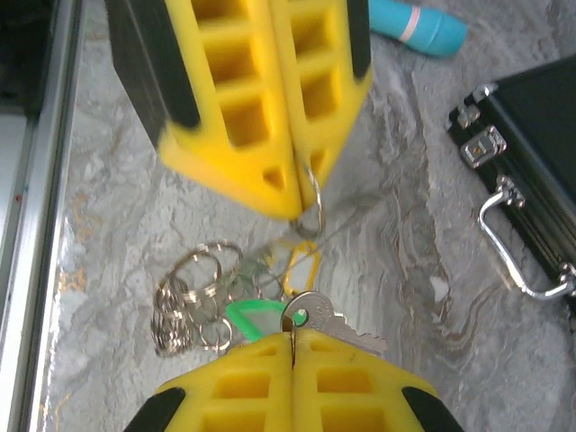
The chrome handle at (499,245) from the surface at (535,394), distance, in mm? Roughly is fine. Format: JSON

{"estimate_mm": 127}

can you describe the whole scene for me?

yellow gripper fingers are reaching over a grey marbled surface, with a silver key and a cluster of metal rings between them. there are also green and yellow tag-like pieces near the key. a black case with a metal handle sits on the right, and a teal cylindrical object with a pink band is near the top.

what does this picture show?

yellow gripper fingers around a key and a bunch of metal rings on a grey marbled surface, with a black case off to the right.

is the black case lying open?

no, it's closed

